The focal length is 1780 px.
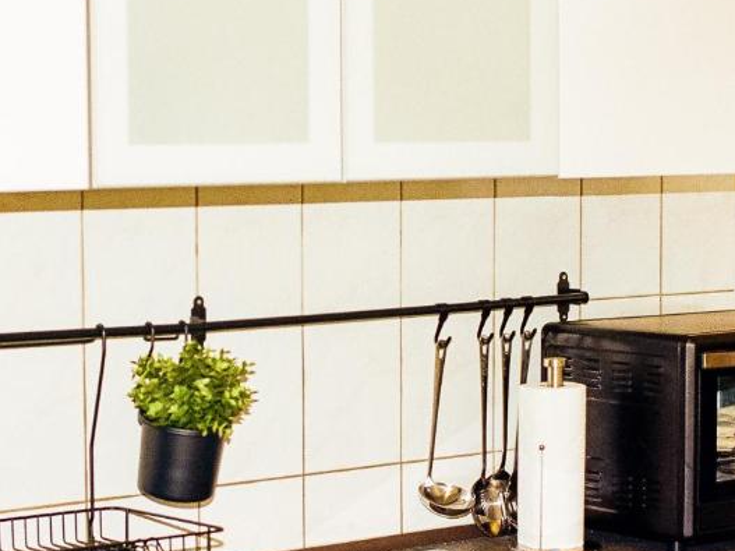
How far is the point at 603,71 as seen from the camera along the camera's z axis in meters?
2.61

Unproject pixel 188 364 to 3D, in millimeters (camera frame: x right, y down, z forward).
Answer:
(-240, 120, 2386)

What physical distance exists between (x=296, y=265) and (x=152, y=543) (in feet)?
1.57

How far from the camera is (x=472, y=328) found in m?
2.96

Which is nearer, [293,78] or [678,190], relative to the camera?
[293,78]

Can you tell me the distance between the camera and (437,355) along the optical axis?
287cm

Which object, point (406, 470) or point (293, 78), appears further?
point (406, 470)

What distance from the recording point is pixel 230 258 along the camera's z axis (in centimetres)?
265

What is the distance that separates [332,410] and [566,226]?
568 mm

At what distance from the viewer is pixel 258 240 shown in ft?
8.81

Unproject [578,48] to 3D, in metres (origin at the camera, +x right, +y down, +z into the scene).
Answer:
(0.30, -0.33, 2.58)

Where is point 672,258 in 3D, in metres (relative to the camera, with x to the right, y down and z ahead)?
(0.54, -0.03, 3.22)

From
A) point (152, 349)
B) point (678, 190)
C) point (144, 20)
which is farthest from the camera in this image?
point (678, 190)

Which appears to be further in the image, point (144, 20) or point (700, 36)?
point (700, 36)

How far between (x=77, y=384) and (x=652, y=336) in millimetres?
878

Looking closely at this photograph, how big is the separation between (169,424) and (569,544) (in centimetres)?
68

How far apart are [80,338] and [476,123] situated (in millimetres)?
626

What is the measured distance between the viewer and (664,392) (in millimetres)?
2721

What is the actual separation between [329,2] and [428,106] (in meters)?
0.21

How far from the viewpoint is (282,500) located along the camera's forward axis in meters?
2.72

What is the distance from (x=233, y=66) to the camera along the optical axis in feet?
7.40

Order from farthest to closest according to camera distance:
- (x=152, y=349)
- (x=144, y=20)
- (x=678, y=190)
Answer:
(x=678, y=190) → (x=152, y=349) → (x=144, y=20)

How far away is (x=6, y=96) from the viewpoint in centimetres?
206
